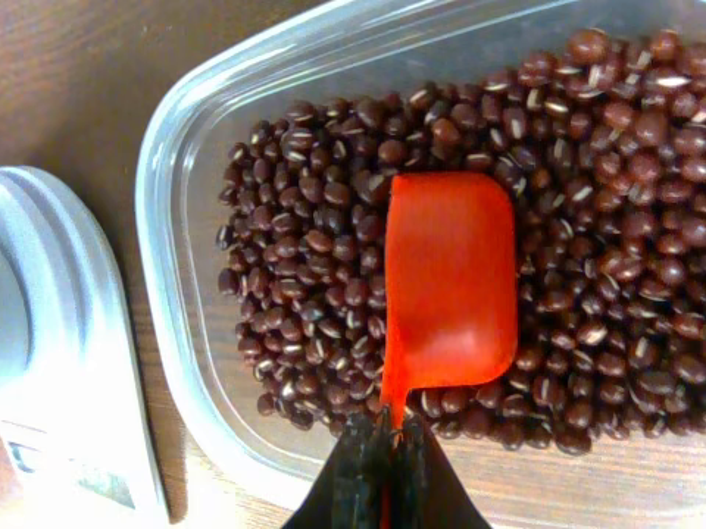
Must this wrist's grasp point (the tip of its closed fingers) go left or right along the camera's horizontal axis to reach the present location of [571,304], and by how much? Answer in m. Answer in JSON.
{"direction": "right", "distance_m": 0.043}

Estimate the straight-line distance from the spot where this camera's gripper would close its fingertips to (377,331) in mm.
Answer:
37

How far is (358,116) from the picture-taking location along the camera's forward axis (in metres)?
0.122

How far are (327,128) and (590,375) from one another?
0.091 metres

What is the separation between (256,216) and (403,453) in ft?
0.288

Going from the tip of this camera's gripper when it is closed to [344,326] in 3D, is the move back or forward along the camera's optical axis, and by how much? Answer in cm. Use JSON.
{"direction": "forward", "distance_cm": 3.9}

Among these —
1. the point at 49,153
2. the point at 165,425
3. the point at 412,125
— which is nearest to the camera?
the point at 412,125

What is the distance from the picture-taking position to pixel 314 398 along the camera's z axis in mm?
141

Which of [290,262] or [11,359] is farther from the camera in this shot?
[11,359]

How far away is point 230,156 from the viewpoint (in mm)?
143

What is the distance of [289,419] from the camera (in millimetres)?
142

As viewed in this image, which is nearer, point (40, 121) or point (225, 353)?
point (225, 353)

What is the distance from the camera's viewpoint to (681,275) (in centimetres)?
9.5

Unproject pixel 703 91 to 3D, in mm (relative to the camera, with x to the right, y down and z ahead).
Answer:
(68, -34, 86)

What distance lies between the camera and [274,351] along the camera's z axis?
14.9 cm

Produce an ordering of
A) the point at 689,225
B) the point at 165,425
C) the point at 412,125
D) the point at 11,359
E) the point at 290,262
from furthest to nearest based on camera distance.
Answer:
the point at 165,425, the point at 11,359, the point at 290,262, the point at 412,125, the point at 689,225

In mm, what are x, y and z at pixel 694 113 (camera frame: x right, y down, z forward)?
(68, -30, 88)

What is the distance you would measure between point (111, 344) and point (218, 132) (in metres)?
0.179

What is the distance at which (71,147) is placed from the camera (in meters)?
0.292

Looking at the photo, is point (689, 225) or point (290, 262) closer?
point (689, 225)

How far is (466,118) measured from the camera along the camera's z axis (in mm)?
111

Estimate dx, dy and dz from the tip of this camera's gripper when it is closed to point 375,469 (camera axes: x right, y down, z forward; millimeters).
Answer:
(-5, -3, -22)

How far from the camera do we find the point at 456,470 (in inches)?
7.15

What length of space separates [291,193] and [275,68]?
0.035 meters

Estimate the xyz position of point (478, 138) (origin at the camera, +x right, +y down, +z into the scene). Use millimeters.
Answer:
(30, -30, 112)
